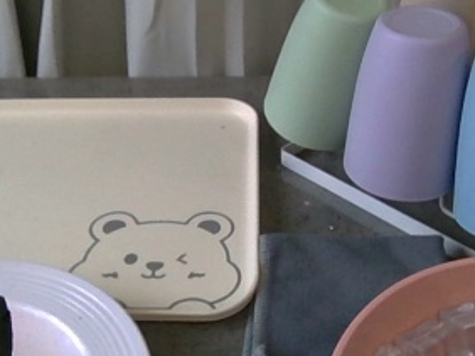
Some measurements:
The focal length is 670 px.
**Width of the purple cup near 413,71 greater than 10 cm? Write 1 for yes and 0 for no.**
0

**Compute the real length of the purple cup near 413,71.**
Tip to tip, the purple cup near 413,71 measures about 11.7 cm.

